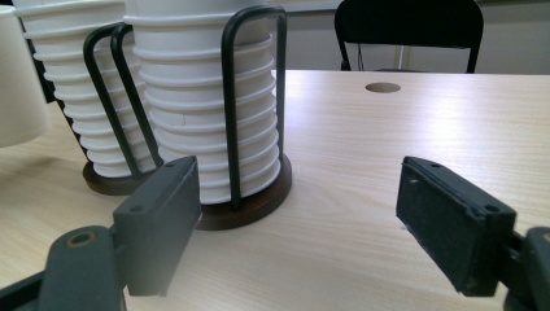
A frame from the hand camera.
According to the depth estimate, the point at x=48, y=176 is 11.0 in from the camera.
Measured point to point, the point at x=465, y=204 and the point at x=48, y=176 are 13.5 in apart.
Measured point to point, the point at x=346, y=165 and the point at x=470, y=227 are 7.2 in apart.
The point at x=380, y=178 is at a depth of 9.0 in.
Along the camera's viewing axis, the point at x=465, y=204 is 2.8 in out.
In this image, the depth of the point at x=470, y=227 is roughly 2.7 in.
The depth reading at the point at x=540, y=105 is 12.5 in.
